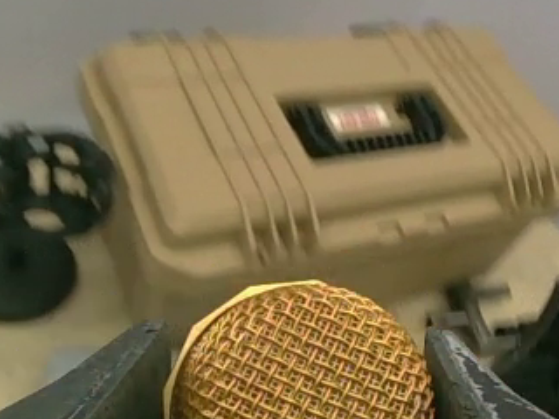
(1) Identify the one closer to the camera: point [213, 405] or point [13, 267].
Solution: point [213, 405]
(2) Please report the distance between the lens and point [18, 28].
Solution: 0.731 metres
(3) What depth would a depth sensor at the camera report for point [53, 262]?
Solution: 0.719 metres
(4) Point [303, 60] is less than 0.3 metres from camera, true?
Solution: no
